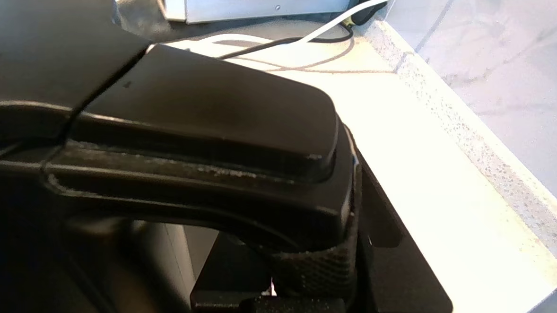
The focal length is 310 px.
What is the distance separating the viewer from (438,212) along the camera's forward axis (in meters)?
0.393

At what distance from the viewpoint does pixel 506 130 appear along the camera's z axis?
0.419m

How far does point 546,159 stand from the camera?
0.383m

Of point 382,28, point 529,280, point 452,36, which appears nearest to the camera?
point 529,280

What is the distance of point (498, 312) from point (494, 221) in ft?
0.392

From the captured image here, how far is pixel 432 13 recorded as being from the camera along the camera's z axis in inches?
18.49

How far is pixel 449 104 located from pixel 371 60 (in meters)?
0.160

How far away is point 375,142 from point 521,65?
7.97 inches

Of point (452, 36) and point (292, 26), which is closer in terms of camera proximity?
point (452, 36)

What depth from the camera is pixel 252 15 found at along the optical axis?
523mm

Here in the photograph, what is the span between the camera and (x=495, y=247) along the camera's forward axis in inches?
14.91

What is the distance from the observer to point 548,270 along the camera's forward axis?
37.5cm

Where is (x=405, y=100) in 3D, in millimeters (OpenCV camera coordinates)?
(213, -94, 510)

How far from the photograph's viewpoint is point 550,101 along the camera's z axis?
367 millimetres

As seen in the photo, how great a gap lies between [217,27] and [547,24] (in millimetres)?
448

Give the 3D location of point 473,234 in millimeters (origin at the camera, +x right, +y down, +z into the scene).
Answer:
(249, 99, 382)

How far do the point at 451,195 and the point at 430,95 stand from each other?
0.574 ft

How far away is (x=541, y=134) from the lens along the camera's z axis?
1.254ft

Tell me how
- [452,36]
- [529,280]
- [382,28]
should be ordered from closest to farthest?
[529,280] → [452,36] → [382,28]

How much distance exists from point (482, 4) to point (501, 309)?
1.256 feet

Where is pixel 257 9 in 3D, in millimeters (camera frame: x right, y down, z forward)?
(-35, -247, 517)

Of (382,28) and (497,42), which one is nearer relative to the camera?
(497,42)

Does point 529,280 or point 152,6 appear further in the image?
point 152,6
